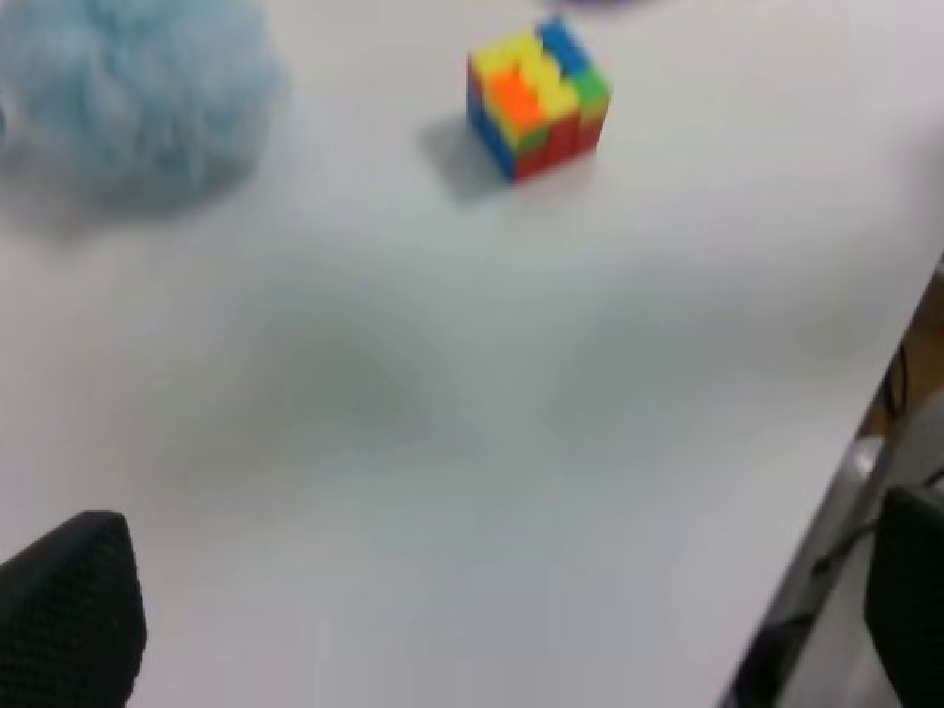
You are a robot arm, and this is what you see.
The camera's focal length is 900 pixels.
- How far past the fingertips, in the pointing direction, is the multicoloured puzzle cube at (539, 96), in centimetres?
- 40.3 centimetres
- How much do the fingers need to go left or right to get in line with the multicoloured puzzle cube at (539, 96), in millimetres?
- 35 millimetres right
